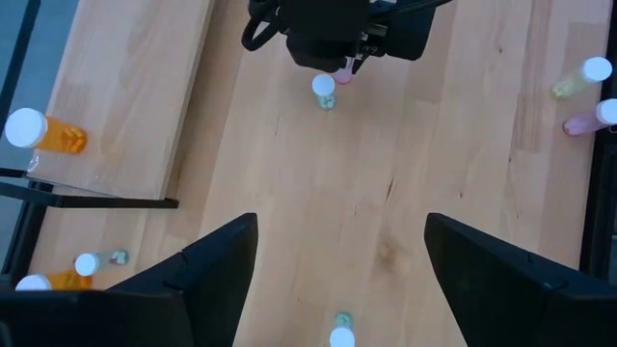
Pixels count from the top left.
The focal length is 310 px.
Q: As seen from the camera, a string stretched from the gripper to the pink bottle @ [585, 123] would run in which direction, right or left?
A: right
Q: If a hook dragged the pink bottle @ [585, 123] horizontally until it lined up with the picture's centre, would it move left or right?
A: left
